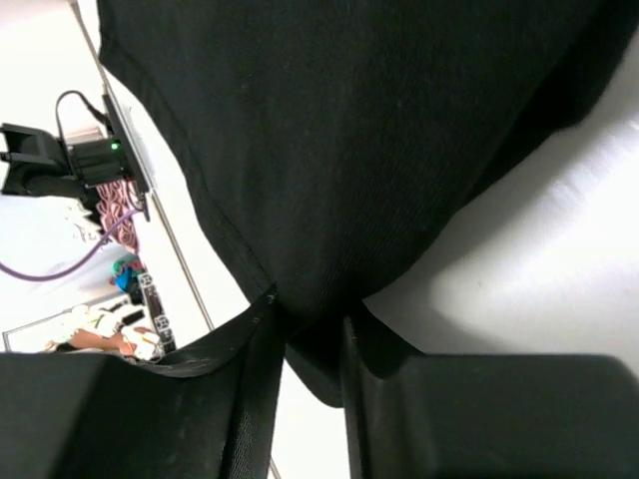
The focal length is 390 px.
1. Pixel <239, 91> is further than pixel <463, 57> by how much?
7.6 centimetres
2. Of pixel <504, 340> and pixel <595, 43>, which has the smaller depth?
Pixel <595, 43>
3. is pixel <195, 102> closer than 10 centimetres to the camera
Yes or no?
No
4. What depth does the camera see pixel <136, 374> at?
4.1 centimetres
5. How far does pixel <239, 91> sit from pixel <595, 43>?
11.7 centimetres
